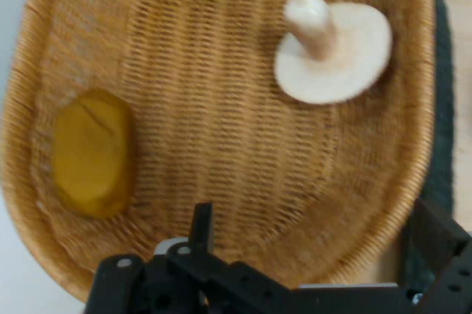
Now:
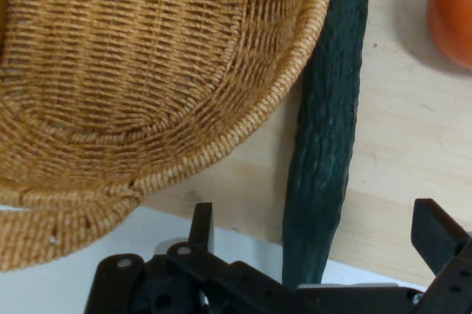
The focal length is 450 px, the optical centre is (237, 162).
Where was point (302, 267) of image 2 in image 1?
out of view
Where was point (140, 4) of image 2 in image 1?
[247, 132]
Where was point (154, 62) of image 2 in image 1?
[262, 181]
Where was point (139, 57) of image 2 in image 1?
[249, 178]
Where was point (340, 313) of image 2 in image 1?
on the gripper
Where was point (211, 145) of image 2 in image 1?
[339, 274]
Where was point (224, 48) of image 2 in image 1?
[323, 165]
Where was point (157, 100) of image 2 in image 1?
[266, 215]
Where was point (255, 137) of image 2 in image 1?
hidden
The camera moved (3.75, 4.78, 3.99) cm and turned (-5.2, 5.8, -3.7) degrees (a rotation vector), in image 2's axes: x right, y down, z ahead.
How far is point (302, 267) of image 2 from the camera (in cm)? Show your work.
Same point in image 1: out of view, so can't triangulate
Depth by eye ≈ 25.3 cm
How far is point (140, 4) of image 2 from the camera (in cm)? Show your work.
Same point in image 1: (247, 132)
Lens distortion: small
Corrected for the turn = (247, 132) rotated by (5.2, -5.8, 3.7) degrees = (205, 90)
Disparity in y = 90 - 4 = 86 px
Pixels from centre = 90 - 162 = -72 px
Depth = (focal length * move down - pixels from centre * move ahead) / disparity = (450 * 4.78 - (-72) * 3.99) / 86 = (2151 - (-287.28)) / 86 = 2438.28 / 86 = 28.4 cm
